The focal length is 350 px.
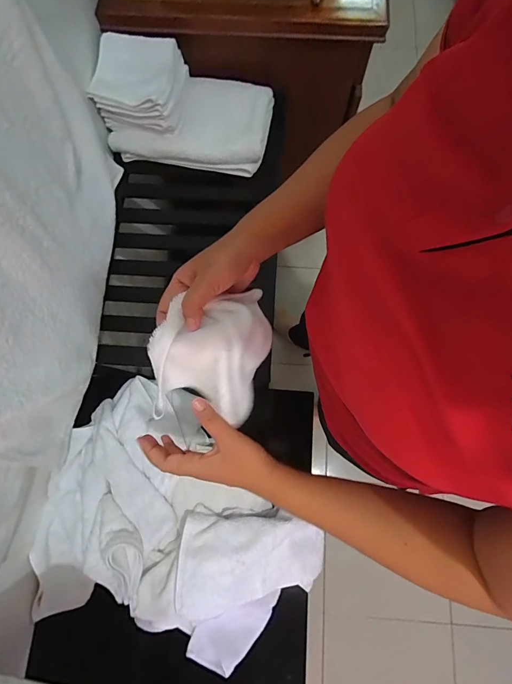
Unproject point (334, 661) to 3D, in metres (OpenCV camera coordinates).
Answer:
(0.241, 0.974, 1.077)

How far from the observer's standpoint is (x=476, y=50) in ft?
0.60

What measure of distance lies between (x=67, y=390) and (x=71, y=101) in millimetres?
487

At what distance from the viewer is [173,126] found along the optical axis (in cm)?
75.4

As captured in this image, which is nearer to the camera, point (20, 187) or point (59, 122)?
point (20, 187)

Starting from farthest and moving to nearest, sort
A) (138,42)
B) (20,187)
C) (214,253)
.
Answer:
1. (138,42)
2. (20,187)
3. (214,253)

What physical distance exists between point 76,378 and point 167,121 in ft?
1.81

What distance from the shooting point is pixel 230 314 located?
370 millimetres

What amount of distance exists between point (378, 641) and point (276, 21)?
5.502ft

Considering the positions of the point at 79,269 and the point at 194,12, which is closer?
the point at 79,269

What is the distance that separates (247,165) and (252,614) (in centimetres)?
89.7

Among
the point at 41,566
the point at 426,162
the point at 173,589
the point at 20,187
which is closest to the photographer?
the point at 426,162

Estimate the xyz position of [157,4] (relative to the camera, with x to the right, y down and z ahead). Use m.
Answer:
(-0.204, -0.697, 0.737)

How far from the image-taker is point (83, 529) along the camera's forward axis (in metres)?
0.63

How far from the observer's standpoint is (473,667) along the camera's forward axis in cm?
112.6

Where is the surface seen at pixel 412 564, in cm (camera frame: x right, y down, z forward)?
(14.2, 20.2, 32.1)

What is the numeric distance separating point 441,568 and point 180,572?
1.295 feet

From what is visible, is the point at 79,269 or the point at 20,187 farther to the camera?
the point at 79,269

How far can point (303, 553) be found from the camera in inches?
24.65

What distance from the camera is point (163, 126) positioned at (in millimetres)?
751

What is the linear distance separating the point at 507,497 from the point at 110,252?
0.74 m

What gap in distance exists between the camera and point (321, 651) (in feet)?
3.50

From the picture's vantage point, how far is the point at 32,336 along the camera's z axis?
513 mm
